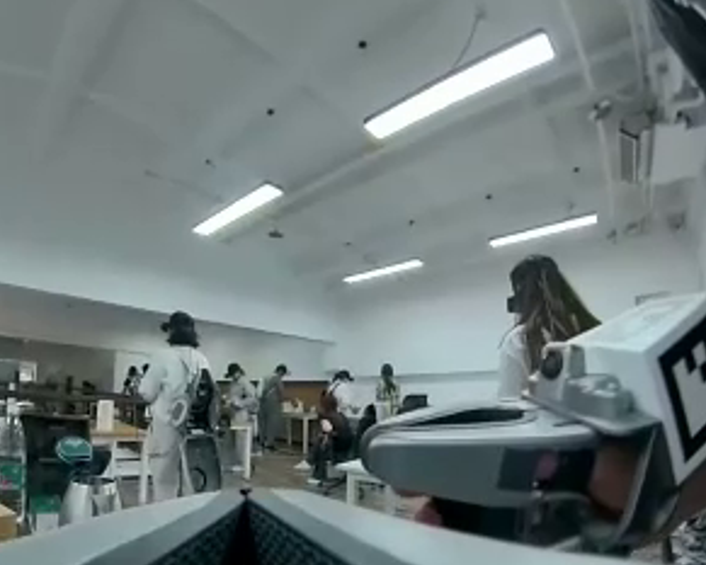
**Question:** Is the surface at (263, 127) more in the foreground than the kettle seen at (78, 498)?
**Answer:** no

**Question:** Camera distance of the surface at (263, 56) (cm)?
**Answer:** about 271.8 cm

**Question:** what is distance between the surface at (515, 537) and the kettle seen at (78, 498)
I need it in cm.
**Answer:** about 75.3 cm

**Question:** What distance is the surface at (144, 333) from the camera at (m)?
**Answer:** about 5.943 m

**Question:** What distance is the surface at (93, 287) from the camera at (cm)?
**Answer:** about 359.2 cm

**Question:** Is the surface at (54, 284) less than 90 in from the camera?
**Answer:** no

